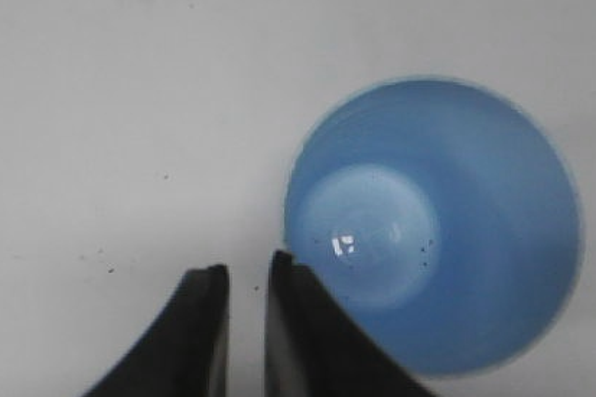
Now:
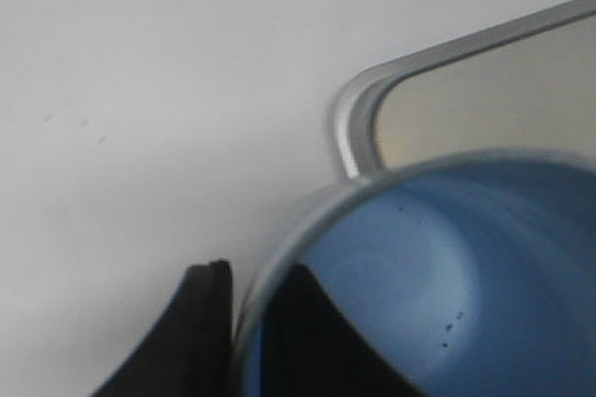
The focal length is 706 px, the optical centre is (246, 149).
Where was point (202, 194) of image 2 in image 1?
[500, 37]
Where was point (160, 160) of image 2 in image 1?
out of view
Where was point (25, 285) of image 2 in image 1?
[323, 82]
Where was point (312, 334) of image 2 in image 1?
on the gripper
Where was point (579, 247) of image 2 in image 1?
out of view
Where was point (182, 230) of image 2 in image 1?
[476, 66]
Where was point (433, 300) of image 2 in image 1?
out of view
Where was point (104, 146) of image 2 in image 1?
out of view
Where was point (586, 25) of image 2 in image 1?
out of view
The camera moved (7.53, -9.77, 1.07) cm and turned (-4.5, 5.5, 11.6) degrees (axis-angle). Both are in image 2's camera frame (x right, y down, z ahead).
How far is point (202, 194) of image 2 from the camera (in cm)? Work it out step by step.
Match in image 1: (500, 37)
Lens distortion: small
Corrected for the turn = (500, 37) rotated by (4.5, -5.5, -11.6) degrees = (397, -58)
Parallax in y = -58 - 194 = -252 px
Pixels from centre = -58 - 149 = -207 px
Depth = (focal length * move down - pixels from centre * move ahead) / parallax = (706 * (-9.77) - (-207) * 1.07) / (-252) = (-6897.62 - (-221.49)) / (-252) = -6676.13 / (-252) = 26.5 cm
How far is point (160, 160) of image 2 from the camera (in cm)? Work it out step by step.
Match in image 1: out of view, so can't triangulate
Depth by eye ~ 26.6 cm
